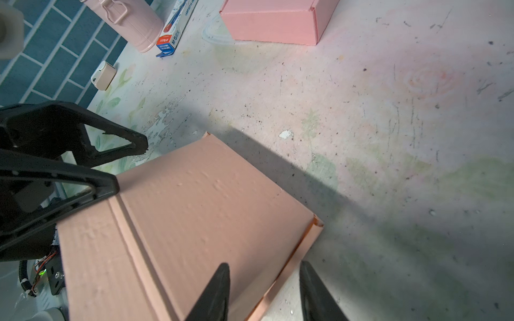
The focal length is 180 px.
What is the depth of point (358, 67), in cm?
20.1
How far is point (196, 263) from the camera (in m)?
0.108
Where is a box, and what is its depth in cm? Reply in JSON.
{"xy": [288, 21], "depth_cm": 22.2}
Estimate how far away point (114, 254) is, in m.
0.112
